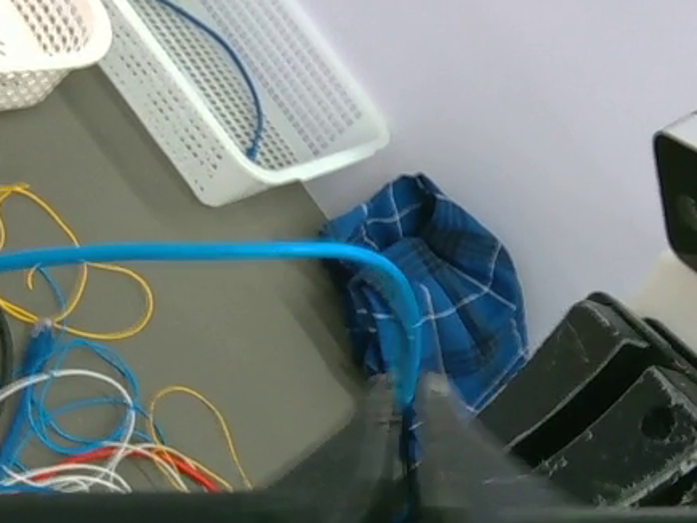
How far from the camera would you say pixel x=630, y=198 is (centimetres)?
~63.1 centimetres

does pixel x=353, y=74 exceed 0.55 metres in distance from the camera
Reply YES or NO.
YES

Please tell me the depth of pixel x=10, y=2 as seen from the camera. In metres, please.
~0.607 metres

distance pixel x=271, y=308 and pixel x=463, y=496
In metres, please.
~0.564 metres

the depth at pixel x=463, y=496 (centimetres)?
~7.5 centimetres

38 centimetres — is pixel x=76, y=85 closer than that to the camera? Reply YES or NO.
NO

